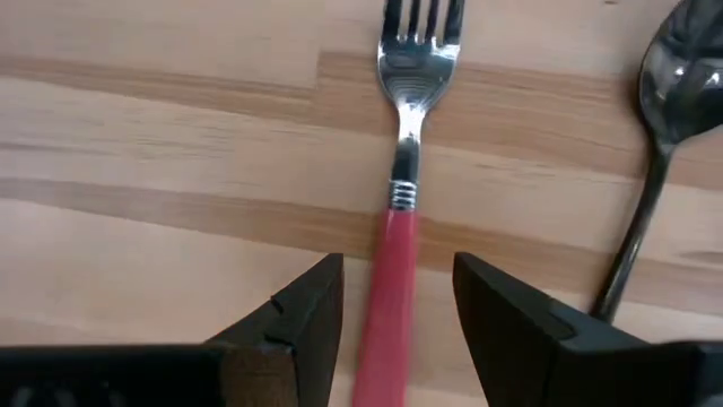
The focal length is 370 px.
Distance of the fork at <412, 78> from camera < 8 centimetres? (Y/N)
N
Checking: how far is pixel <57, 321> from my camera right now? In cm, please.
14.2 centimetres
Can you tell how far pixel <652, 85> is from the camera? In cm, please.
12.4 centimetres
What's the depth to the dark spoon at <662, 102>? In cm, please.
12.4 centimetres
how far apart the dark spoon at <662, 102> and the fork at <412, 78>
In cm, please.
8.6 centimetres
